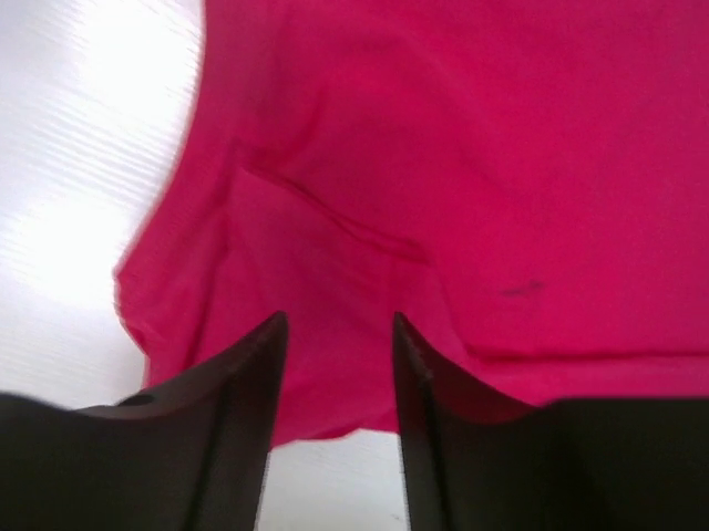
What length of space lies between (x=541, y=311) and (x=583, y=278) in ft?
0.12

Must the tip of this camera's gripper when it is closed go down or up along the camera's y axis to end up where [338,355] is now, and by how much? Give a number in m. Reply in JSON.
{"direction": "down", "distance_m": 0.035}

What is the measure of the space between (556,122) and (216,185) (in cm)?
19.3

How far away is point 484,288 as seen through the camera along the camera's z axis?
0.28m

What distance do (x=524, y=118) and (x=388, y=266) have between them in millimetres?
113

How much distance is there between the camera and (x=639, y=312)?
1.055 feet

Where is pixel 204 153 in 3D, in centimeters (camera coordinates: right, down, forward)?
(-7.3, -5.7, 21.1)

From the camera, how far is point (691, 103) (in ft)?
0.88

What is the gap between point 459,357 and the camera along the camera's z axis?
0.29m

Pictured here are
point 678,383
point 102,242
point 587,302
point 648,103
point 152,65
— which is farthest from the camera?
point 678,383

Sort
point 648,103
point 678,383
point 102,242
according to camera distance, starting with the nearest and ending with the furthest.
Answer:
point 102,242
point 648,103
point 678,383

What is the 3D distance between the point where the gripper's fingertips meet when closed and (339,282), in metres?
0.10

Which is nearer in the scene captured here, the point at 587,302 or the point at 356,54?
the point at 356,54

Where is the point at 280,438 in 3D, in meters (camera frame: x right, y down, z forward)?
(-0.046, 0.107, 0.273)

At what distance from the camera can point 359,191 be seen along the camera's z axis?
23.6 cm

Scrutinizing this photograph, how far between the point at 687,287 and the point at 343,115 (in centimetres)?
29.2

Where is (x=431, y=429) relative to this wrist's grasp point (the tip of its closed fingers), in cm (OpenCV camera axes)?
(1.8, 0.9, -8.1)

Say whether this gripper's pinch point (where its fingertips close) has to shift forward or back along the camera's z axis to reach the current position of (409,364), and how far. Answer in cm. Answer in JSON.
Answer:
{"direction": "back", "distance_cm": 4.8}

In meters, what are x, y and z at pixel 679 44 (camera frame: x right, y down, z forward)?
(0.189, -0.131, 0.251)

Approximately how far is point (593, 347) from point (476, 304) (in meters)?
0.11

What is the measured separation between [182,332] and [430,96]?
179 mm

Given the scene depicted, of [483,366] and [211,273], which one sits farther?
[483,366]

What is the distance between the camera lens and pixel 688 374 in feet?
1.18

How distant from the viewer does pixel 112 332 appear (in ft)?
0.77

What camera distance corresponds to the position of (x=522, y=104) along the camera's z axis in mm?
240

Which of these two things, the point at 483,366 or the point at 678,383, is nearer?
the point at 483,366

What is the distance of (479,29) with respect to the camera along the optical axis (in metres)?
0.22
